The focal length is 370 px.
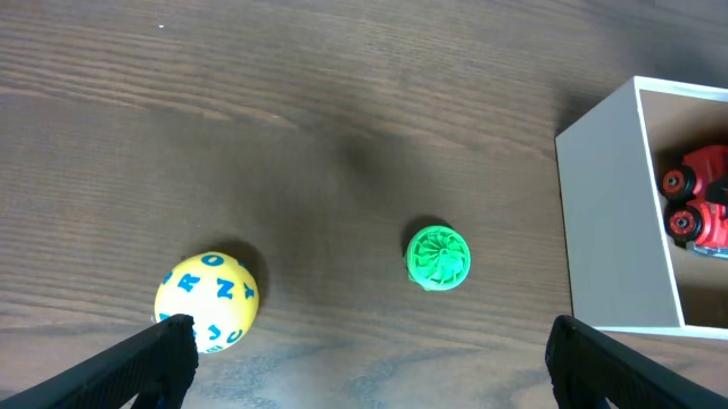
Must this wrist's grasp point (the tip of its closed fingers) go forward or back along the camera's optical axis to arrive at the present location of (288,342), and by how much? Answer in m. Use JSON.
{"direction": "forward", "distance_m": 0.190}

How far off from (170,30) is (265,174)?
18.1 centimetres

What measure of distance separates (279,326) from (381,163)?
167 mm

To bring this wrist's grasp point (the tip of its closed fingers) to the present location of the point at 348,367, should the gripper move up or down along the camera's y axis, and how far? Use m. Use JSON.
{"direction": "down", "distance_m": 0.092}

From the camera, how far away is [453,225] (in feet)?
1.095

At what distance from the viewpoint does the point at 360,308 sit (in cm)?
30.0

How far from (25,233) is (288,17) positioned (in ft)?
0.988

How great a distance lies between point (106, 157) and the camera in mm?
311

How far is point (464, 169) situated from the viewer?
13.91 inches

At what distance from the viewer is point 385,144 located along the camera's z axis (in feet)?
1.148

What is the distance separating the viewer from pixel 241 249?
0.992 feet

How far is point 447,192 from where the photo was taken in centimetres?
34.3

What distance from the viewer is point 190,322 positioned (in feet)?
0.310

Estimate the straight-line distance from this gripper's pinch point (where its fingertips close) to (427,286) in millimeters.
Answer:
204

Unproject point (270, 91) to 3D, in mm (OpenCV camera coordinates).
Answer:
(-92, -109, 352)

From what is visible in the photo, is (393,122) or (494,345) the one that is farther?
(393,122)

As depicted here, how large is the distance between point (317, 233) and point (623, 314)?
0.239 m

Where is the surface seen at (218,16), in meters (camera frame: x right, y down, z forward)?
(-0.150, -0.192, 0.372)

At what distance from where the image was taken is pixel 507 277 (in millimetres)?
325

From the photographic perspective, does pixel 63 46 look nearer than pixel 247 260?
No

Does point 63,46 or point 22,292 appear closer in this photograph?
point 22,292

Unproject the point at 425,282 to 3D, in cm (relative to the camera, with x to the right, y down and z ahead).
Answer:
(4.6, 6.0, 28.8)

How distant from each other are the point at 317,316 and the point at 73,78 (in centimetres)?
30.5

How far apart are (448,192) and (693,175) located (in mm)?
230

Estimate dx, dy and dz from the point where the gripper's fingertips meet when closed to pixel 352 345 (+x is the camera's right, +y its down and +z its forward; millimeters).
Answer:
(-11, 77, 195)
